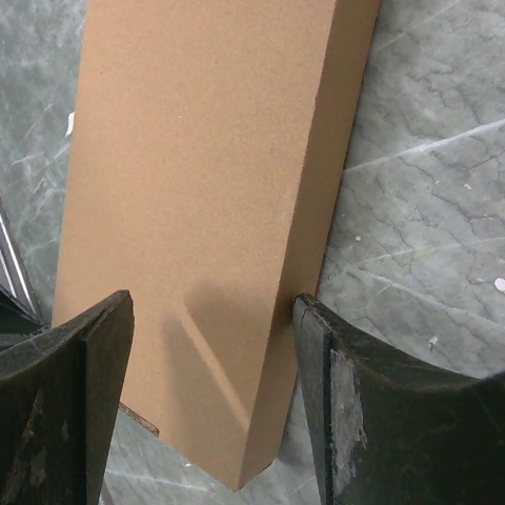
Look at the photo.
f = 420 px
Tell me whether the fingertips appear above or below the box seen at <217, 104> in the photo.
Below.

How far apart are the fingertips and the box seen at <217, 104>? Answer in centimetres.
~6.9 cm.

